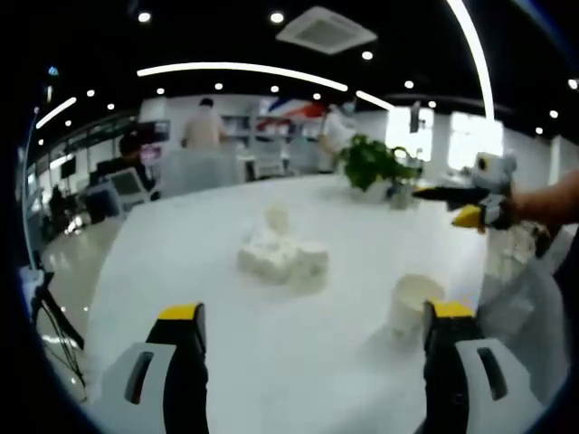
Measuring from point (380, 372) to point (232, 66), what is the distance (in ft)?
13.402

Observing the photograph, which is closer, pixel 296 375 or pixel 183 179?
pixel 296 375

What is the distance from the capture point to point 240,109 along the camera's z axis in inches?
172.78

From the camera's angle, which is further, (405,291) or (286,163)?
(286,163)

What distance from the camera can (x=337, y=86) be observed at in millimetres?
3791

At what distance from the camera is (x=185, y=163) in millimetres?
877

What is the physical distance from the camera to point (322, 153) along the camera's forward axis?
165.2 cm

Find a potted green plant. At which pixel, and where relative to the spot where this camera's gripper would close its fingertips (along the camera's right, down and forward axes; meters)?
(372, 163), offset (0.259, -0.290, 0.602)

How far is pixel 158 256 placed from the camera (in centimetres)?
38.1

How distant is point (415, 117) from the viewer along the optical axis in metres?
1.735

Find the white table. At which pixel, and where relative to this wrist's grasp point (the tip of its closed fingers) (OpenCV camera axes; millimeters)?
(181,261), offset (-298, 42, 252)

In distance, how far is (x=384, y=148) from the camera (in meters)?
0.766

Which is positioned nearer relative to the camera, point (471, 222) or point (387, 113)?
point (471, 222)

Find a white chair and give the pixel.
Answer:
(515, 298)

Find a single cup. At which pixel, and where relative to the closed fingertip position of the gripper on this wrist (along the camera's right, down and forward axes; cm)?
[414, 307], offset (12.3, 4.7, 5.6)

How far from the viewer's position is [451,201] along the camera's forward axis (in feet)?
0.895

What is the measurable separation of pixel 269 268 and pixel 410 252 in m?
0.362

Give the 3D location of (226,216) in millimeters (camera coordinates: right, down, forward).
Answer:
(-289, -21, 637)

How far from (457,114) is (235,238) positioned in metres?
5.995

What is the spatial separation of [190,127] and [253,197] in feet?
5.830

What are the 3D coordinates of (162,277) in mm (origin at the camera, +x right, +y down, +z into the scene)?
(-315, 118, 315)
